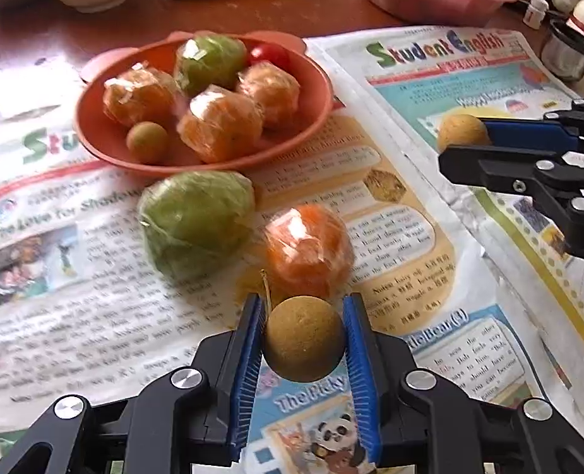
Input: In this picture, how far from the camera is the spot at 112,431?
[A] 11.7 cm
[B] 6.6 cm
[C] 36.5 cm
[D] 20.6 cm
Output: B
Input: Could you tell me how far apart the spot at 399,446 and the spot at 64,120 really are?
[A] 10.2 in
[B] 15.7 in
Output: A
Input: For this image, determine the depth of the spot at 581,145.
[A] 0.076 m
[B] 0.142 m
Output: B
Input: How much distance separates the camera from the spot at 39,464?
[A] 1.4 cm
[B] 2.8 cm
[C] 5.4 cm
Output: C
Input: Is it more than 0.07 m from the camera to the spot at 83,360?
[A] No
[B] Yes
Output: B
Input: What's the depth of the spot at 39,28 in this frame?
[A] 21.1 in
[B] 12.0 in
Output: B
